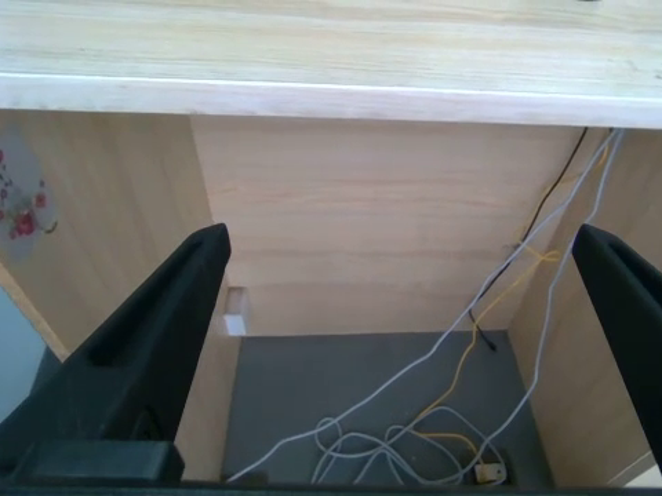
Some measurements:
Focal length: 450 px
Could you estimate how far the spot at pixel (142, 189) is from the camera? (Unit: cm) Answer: 51.6cm.
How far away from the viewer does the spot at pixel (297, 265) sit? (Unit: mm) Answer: 947mm.
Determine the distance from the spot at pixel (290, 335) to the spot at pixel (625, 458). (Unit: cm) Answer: 75.2cm.
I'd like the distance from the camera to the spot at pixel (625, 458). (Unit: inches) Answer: 28.1in.
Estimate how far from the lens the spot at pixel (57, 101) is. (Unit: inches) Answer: 9.6in.
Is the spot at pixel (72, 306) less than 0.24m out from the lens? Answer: No.
